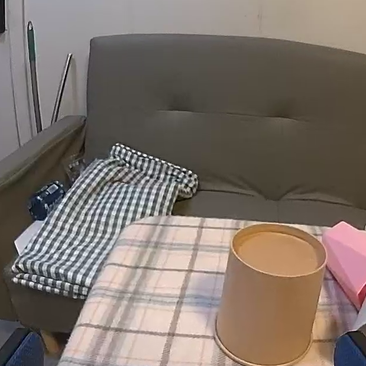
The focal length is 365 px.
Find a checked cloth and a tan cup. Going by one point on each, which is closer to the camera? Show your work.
Checked cloth: at (95, 216), depth ~ 79.9 cm
Tan cup: at (269, 295), depth ~ 24.2 cm
Compare the depths: 24.2 < 79.9
Answer: tan cup
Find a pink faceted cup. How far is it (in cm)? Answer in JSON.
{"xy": [358, 260], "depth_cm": 31.6}
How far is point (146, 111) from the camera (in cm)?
100.9
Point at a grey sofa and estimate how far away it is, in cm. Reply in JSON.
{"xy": [259, 133], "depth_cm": 97.2}
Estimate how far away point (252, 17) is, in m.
0.931
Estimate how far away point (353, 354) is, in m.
0.094
